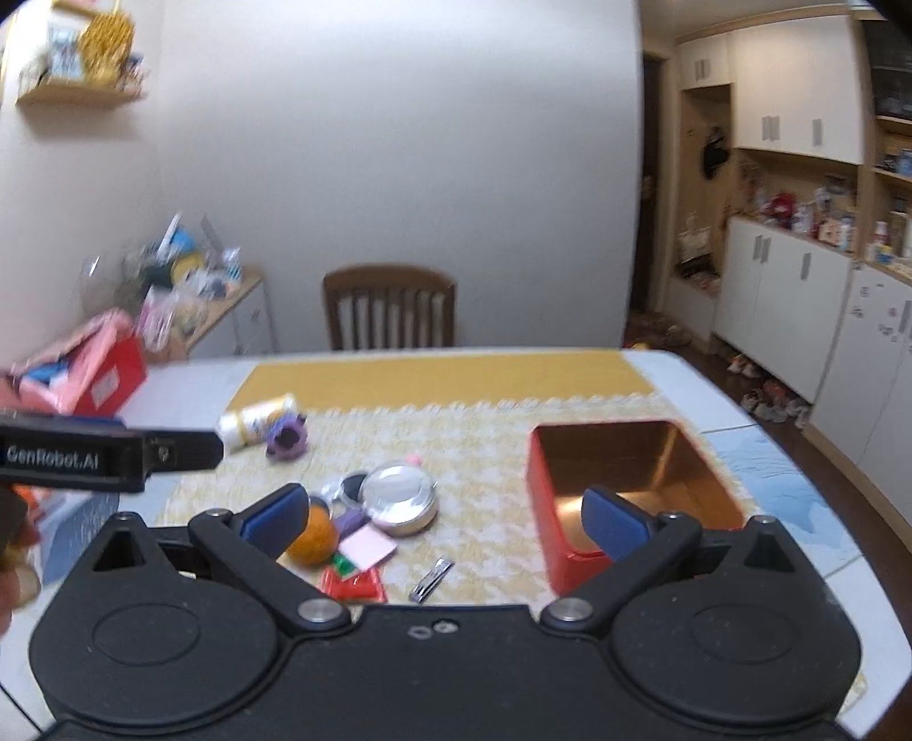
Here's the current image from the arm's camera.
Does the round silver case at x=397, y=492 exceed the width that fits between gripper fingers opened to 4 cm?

Yes.

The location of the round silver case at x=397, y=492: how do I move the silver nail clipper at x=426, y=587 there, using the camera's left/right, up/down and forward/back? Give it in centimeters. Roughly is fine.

3 to the left, then 7 up, then 6 forward

